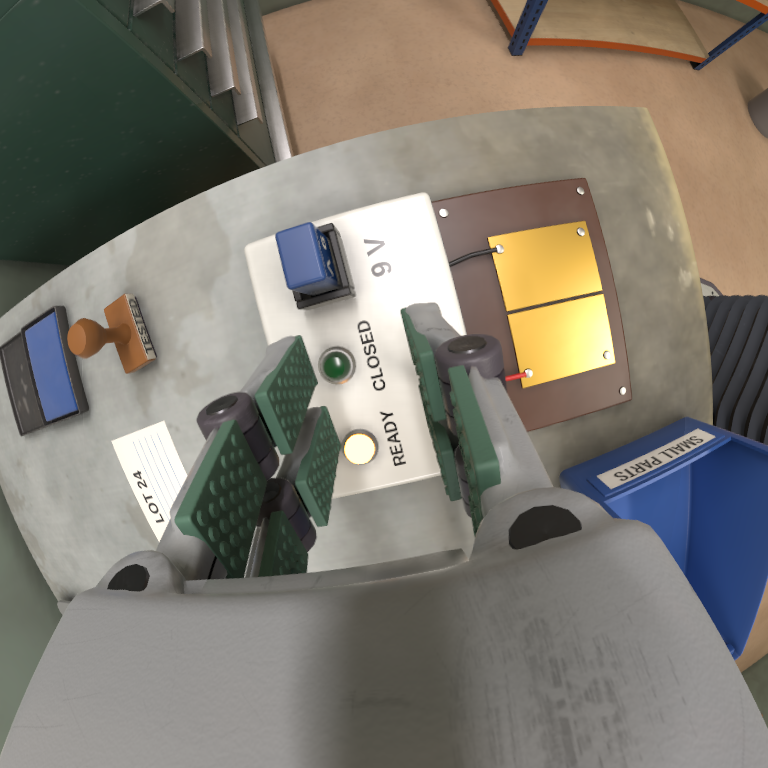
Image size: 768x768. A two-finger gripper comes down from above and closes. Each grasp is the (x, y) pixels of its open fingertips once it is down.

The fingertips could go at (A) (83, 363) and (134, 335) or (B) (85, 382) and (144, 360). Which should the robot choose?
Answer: A

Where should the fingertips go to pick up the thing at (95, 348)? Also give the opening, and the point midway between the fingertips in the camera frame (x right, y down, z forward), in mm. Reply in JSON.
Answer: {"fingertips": [[92, 313], [107, 363]], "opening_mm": 42, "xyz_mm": [-219, -35, 238]}

